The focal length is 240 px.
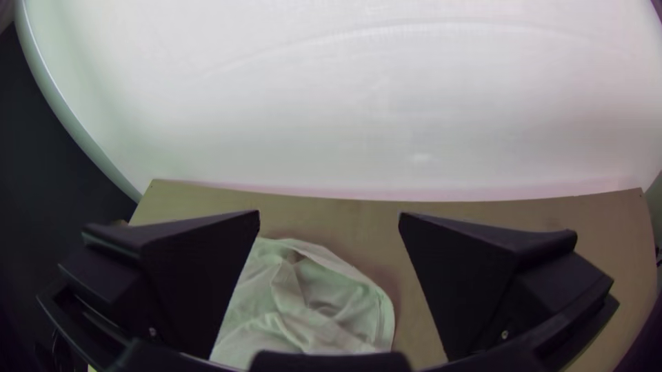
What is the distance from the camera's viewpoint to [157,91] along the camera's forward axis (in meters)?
0.30

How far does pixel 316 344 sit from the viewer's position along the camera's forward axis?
0.21 metres

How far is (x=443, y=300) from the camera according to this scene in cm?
6.8

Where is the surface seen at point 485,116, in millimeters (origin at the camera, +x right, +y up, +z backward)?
(170, 45, -216)

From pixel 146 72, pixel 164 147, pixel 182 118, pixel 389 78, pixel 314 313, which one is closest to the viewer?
pixel 389 78

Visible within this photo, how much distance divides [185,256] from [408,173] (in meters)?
0.29

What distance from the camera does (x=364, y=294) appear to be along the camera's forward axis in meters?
0.24

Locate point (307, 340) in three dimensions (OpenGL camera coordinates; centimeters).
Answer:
(-2.7, -22.0, -21.9)

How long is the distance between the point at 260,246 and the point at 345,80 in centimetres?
26.2

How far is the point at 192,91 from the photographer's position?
28.9 centimetres

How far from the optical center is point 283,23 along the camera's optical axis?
0.649 ft

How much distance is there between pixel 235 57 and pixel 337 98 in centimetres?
12.6

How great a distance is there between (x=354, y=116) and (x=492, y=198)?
229mm

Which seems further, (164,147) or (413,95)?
(164,147)

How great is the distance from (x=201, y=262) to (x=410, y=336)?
0.811 ft

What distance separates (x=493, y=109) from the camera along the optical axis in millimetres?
207

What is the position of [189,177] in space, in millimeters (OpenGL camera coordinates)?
(-331, -48, -491)

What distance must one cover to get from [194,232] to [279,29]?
8.04 inches

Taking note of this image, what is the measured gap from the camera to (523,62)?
0.16 metres

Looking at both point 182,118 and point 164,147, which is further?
point 164,147

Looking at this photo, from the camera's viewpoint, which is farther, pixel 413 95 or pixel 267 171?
pixel 267 171

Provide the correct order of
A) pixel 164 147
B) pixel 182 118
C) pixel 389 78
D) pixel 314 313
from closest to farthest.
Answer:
pixel 389 78 → pixel 314 313 → pixel 182 118 → pixel 164 147

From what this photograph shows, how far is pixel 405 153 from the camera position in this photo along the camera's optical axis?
28.5cm
